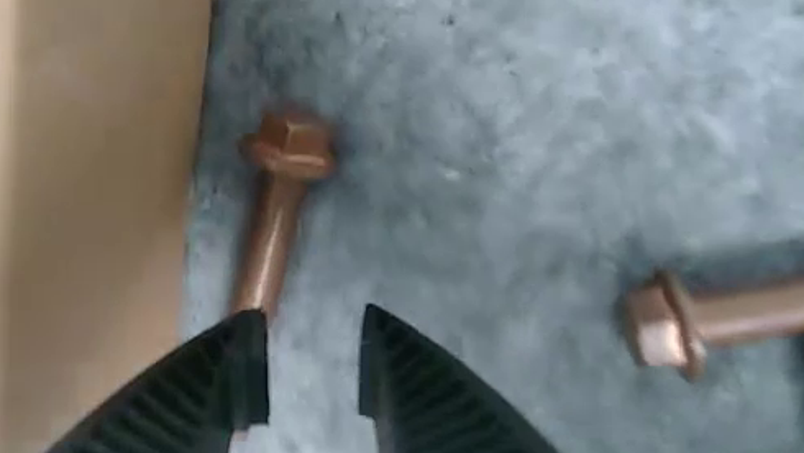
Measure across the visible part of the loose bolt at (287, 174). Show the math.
Actual span: about 4.1 cm
Endpoints: (278, 298), (292, 108)
Span in the image = sqrt((292 - 278)^2 + (298 - 108)^2) = 191 px
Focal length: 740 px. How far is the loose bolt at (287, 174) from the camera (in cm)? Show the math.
Distance = focal length * actual span / span in the image = 740 * 4.1 / 191 = 15.9 cm
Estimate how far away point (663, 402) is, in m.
0.147
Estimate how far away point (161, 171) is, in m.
0.144
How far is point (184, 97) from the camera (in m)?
0.148
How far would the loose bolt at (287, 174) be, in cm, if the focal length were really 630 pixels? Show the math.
Distance = focal length * actual span / span in the image = 630 * 4.1 / 191 = 13.5 cm
